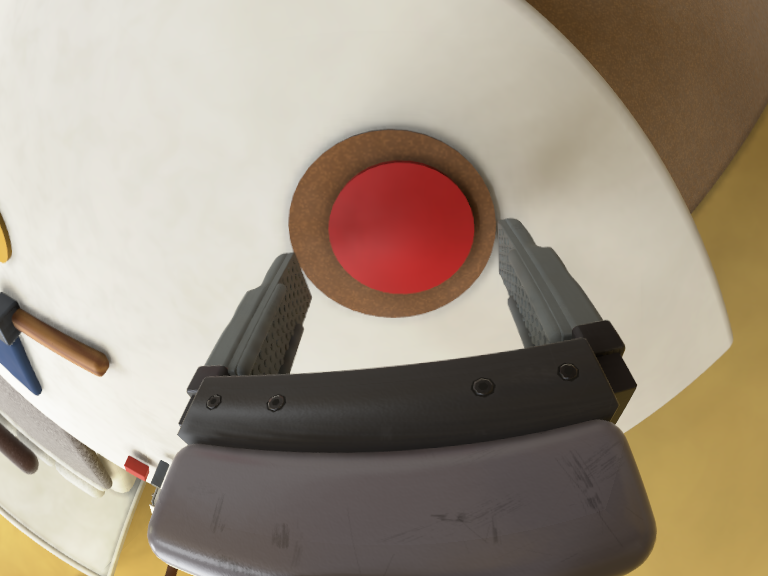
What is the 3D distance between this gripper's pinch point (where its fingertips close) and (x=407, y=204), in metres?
0.031

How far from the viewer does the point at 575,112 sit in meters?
0.138

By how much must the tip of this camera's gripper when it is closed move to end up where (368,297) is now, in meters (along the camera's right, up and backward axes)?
(-0.017, -0.019, -0.056)

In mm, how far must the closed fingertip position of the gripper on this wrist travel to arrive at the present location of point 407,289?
46

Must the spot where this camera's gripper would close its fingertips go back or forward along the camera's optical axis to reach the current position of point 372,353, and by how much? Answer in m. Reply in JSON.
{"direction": "forward", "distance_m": 0.094}

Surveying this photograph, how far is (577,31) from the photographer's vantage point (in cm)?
57.8

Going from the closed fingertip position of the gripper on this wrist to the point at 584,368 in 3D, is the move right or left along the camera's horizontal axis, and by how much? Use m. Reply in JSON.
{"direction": "right", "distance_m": 0.033}

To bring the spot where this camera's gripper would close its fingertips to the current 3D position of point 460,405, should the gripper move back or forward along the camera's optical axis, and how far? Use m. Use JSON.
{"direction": "back", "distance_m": 0.096}

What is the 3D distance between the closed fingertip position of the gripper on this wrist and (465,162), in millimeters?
63

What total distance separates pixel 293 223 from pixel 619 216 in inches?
8.04

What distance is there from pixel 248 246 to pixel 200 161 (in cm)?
6.3

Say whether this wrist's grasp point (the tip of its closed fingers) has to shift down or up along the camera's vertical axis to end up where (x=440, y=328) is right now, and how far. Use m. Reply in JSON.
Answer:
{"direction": "down", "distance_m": 0.042}

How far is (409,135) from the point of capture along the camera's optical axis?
0.493 feet

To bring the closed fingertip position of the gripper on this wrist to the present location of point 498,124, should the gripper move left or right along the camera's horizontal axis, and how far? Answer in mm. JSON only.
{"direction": "right", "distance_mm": 52}

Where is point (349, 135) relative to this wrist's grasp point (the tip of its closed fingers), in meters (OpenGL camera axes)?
(-0.024, 0.066, -0.003)

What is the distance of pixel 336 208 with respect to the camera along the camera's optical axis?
0.168 metres

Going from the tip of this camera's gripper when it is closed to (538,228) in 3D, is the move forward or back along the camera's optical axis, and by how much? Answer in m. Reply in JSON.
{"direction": "forward", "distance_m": 0.027}

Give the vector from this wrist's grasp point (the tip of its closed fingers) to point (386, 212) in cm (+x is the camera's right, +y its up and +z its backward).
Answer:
(-0.5, 2.6, -1.2)

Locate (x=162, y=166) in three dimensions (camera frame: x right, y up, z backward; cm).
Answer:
(-14.0, 7.7, -16.4)

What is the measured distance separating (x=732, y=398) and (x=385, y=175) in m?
1.071
